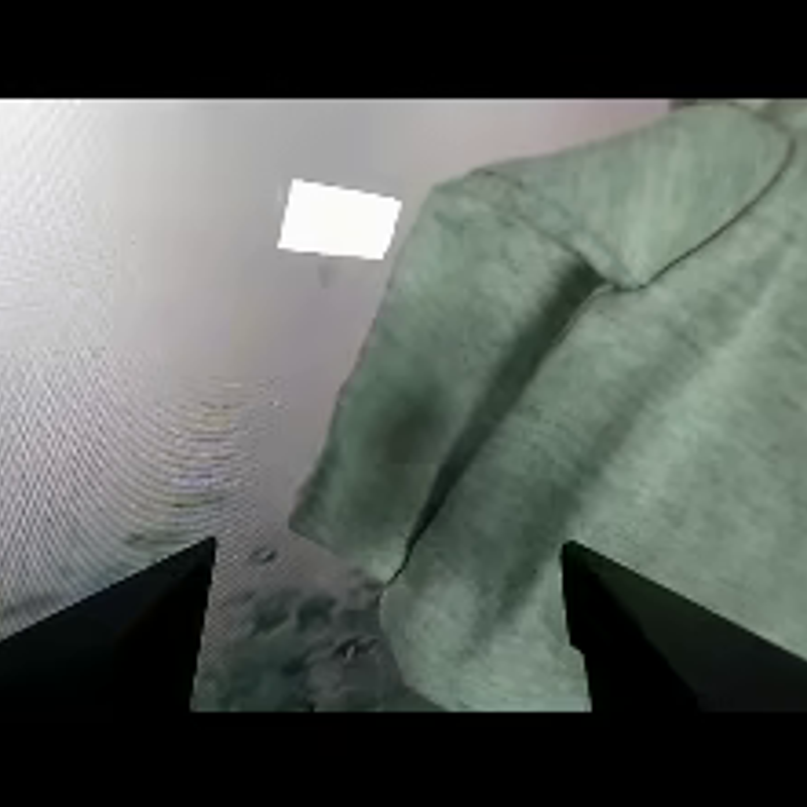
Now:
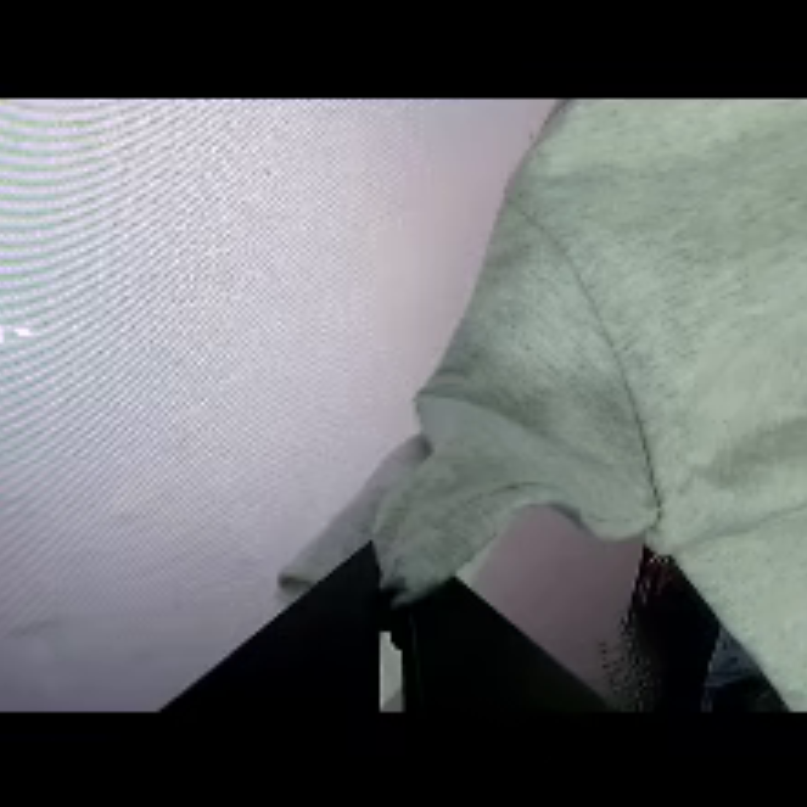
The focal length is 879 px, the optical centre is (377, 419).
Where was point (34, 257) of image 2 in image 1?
out of view
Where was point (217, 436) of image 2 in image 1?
out of view
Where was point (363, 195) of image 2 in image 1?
out of view
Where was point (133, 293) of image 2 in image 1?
out of view
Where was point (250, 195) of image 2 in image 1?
out of view
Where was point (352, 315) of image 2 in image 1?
out of view
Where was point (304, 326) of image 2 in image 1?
out of view
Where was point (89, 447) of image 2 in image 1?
out of view
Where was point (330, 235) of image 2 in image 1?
out of view
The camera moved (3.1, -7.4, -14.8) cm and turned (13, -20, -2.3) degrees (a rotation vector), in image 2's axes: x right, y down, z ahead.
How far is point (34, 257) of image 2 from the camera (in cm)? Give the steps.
In image 1: out of view, so can't triangulate
Estimated depth ≈ 23.6 cm
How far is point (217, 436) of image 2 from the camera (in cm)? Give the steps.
In image 1: out of view, so can't triangulate
Estimated depth ≈ 26.9 cm
